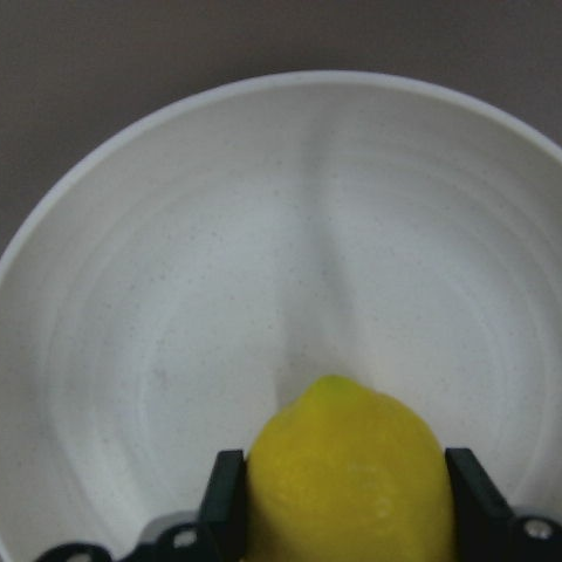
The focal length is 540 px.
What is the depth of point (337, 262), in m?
0.163
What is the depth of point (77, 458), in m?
0.171
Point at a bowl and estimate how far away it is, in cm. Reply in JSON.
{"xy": [281, 231], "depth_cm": 16.0}
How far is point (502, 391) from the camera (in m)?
0.172
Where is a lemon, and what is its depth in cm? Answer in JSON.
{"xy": [349, 477], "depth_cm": 12.5}
